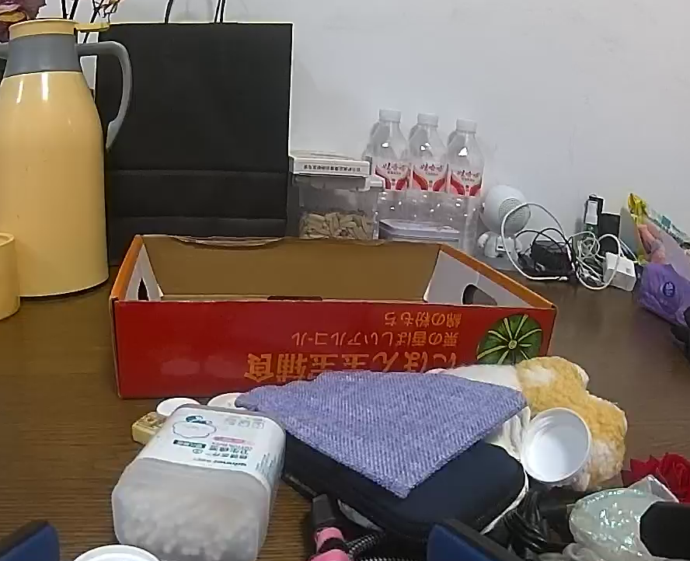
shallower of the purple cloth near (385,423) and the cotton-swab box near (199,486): The cotton-swab box.
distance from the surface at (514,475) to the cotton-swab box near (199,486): 5.4 in.
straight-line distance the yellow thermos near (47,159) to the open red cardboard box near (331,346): 14.6 in.
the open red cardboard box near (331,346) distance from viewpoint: 15.3 in.
